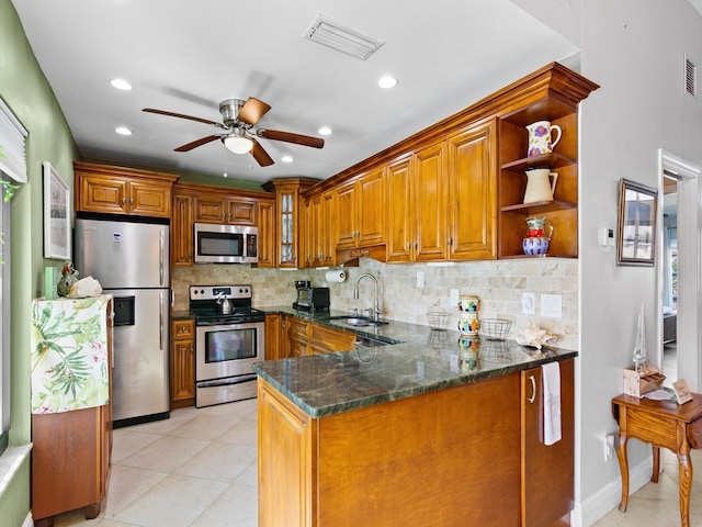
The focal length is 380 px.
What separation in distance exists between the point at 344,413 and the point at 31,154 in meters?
2.20

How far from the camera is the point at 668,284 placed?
756cm

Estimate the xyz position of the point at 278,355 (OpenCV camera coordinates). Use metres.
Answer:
(-0.84, 1.06, 4.43)

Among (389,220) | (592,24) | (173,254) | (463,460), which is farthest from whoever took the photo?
(173,254)

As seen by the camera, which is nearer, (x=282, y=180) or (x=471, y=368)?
(x=471, y=368)

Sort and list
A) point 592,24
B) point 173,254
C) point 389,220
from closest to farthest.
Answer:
point 592,24 < point 389,220 < point 173,254

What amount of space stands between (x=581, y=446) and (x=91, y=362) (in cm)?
274

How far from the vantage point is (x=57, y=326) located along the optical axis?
2.04 metres

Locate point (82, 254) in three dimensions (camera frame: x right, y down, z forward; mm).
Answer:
(-2365, -82, 3375)

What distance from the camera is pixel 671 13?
271 cm

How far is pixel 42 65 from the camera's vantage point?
89.0 inches

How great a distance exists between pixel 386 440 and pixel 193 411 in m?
3.15

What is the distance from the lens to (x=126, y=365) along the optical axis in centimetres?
353

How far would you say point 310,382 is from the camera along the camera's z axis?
1.53 meters

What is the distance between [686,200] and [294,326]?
12.1ft

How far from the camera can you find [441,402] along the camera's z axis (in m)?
1.60

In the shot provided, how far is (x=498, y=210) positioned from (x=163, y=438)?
3227 millimetres

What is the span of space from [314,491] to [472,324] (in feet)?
5.60

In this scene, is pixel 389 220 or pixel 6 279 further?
pixel 389 220

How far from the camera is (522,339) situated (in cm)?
223

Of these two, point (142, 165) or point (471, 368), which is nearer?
point (471, 368)

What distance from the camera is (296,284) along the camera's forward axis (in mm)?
5148

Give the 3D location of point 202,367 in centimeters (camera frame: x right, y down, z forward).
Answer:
(-156, 109, 402)
